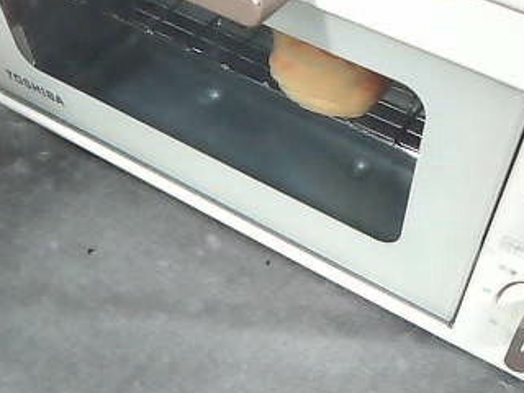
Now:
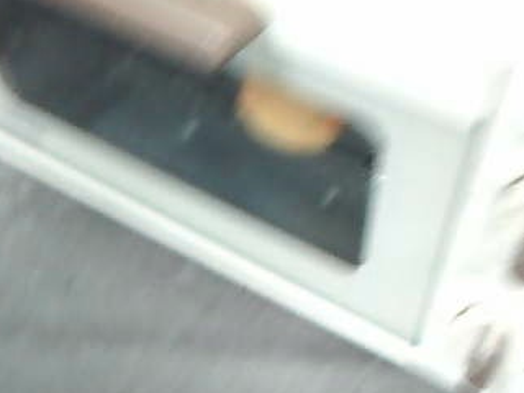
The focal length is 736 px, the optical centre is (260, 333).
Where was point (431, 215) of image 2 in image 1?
[478, 184]
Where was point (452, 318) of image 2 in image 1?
[492, 297]
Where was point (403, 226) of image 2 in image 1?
[446, 196]
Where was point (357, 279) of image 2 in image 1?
[390, 253]
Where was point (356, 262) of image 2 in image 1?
[387, 238]
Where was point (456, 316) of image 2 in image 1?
[496, 296]
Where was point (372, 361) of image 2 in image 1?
[404, 335]
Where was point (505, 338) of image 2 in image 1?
out of view
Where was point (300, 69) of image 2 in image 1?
[343, 24]
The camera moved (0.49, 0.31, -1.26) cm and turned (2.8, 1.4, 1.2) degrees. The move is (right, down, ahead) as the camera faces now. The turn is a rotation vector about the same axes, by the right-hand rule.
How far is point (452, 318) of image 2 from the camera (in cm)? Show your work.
Match in image 1: (492, 297)
Lens distortion: small
With the camera's turn undone = (492, 297) rotated by (-2.8, -1.4, -1.2) degrees = (472, 329)
Disparity in x = 472 - 452 = 20 px
Pixels from centre = 472 - 260 = 212 px
Depth = (focal length * move right - pixels from centre * move ahead) / disparity = (736 * 0.49 - 212 * (-1.26)) / 20 = (360.64 - (-267.12)) / 20 = 627.76 / 20 = 31.4 cm
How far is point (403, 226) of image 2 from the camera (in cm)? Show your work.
Match in image 1: (446, 196)
Lens distortion: small
With the camera's turn undone = (446, 196) rotated by (-2.8, -1.4, -1.2) degrees = (423, 230)
Disparity in x = 423 - 403 = 20 px
Pixels from centre = 423 - 260 = 163 px
Depth = (focal length * move right - pixels from centre * move ahead) / disparity = (736 * 0.49 - 163 * (-1.26)) / 20 = (360.64 - (-205.38)) / 20 = 566.02 / 20 = 28.3 cm
